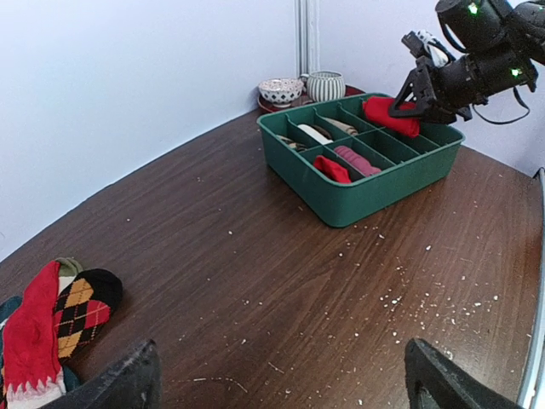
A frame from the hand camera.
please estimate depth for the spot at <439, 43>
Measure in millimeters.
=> approx. 314 millimeters
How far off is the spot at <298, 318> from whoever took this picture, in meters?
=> approx. 0.29 meters
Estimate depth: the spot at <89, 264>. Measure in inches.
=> approx. 14 inches
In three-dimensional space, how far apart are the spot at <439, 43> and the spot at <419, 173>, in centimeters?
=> approx. 20 centimeters
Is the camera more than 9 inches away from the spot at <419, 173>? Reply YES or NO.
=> YES
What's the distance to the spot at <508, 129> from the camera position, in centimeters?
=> approx. 49 centimeters
